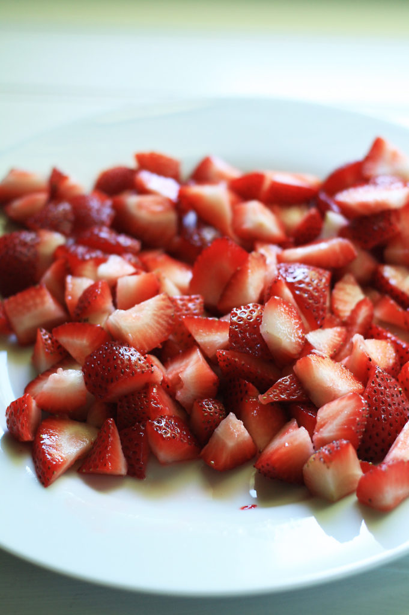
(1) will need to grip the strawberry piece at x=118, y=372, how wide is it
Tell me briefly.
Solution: 0.019 m
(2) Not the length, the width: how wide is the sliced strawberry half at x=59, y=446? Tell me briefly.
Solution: My estimate is 0.017 m.
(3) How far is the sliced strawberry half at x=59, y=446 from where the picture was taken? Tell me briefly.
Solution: I'd say 0.322 m.
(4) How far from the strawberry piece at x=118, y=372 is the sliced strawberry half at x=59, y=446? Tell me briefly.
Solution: Somewhere around 0.032 m.
